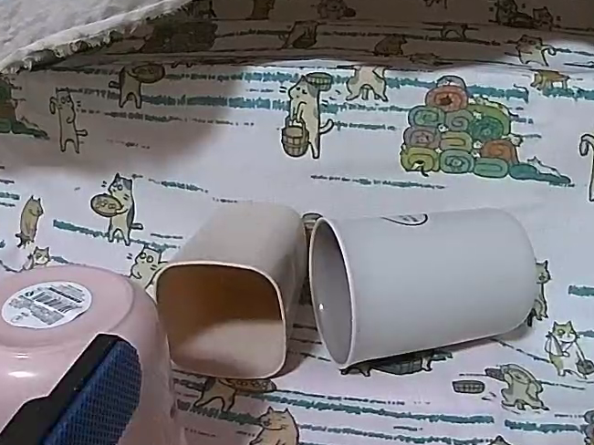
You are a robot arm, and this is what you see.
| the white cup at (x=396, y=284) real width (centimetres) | 7 |
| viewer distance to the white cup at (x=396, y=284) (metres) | 0.27 |
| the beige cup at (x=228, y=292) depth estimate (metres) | 0.32 |
